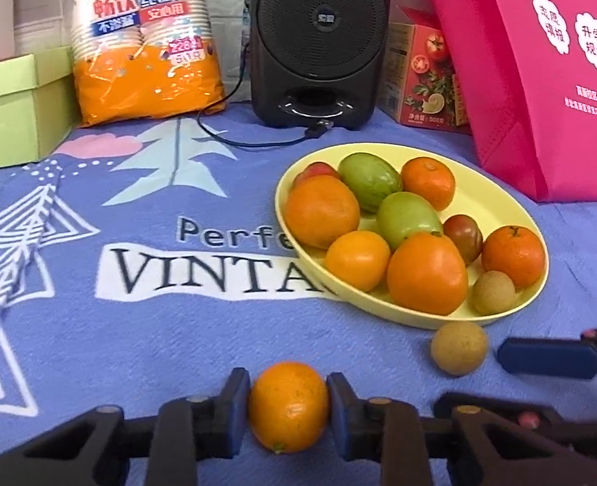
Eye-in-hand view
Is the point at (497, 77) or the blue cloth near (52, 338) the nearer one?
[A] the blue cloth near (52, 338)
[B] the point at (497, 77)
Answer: A
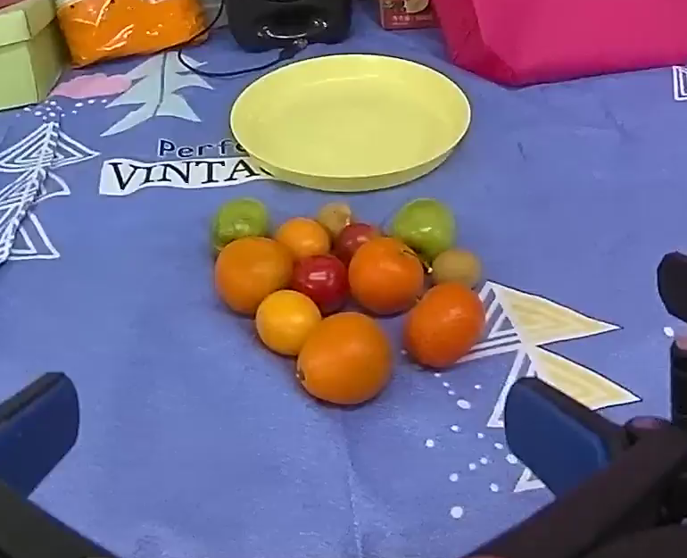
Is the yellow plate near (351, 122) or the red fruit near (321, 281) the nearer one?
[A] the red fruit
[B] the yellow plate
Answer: A
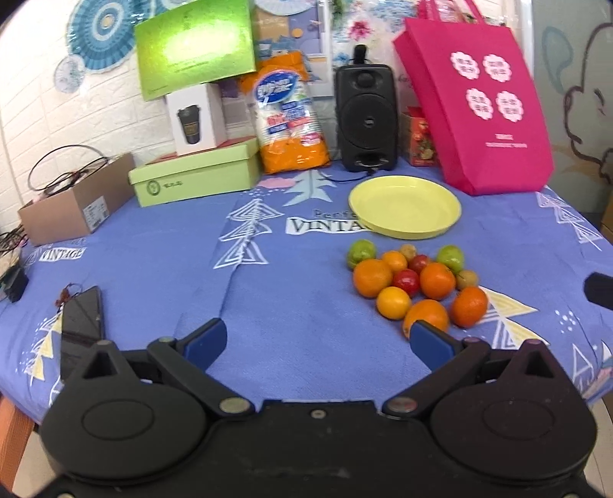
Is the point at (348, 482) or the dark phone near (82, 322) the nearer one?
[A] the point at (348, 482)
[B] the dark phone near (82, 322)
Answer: A
